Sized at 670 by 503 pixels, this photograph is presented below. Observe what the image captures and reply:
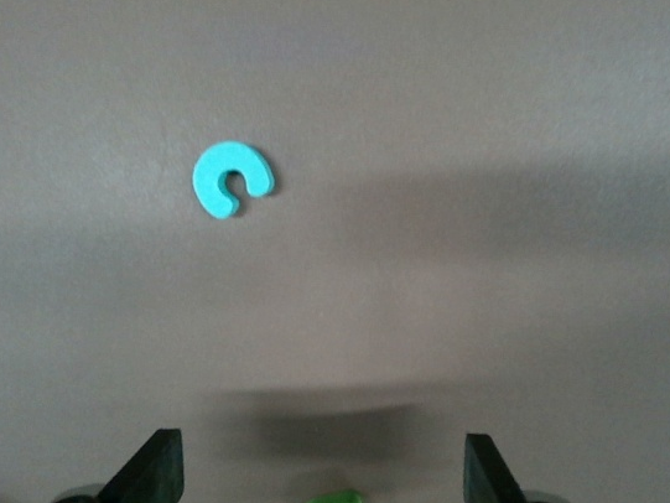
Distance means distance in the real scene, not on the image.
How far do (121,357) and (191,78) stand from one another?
0.10 meters

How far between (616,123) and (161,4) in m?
0.15

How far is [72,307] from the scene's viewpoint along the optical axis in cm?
17.8

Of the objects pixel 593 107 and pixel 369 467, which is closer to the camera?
pixel 593 107

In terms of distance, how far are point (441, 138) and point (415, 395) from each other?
0.298ft

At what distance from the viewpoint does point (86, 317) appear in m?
0.18

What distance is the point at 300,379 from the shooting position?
6.85 inches

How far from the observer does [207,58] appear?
0.16 meters

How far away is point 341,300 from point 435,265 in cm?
3.5

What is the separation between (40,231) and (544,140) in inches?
6.98

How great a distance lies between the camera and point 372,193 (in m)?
0.16

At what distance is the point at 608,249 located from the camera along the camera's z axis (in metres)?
0.16

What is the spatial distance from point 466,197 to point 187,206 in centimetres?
9.5

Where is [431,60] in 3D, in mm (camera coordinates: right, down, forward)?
(31, -61, 156)

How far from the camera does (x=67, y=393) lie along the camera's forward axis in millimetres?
183

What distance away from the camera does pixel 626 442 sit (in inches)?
6.55

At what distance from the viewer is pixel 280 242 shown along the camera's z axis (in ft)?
0.55

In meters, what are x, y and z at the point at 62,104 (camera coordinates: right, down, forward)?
(-0.093, -0.050, 0.168)

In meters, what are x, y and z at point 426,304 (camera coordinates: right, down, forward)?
(0.032, 0.018, 0.166)
